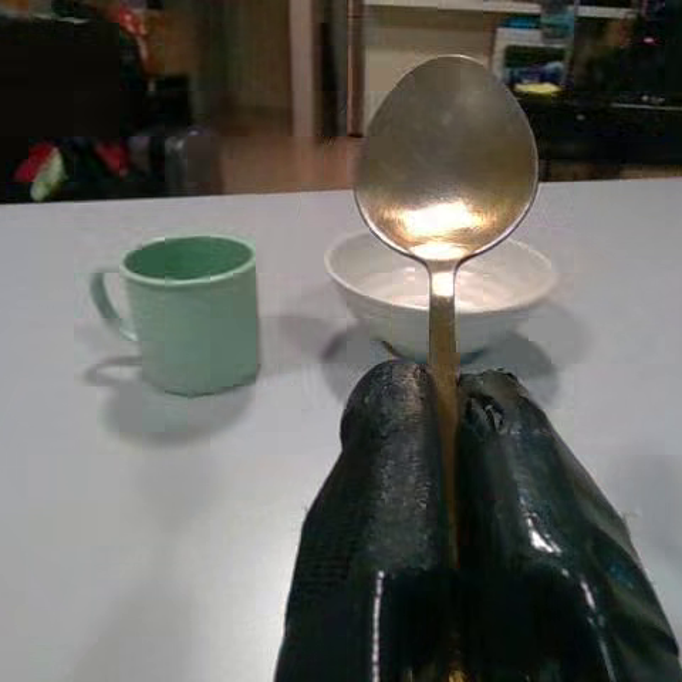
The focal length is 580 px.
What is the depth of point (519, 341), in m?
0.44
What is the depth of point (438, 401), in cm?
9.0
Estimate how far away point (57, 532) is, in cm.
27.6
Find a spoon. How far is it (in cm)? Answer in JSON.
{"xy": [445, 186], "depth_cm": 13.3}
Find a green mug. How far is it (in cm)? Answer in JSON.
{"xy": [195, 311], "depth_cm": 33.6}
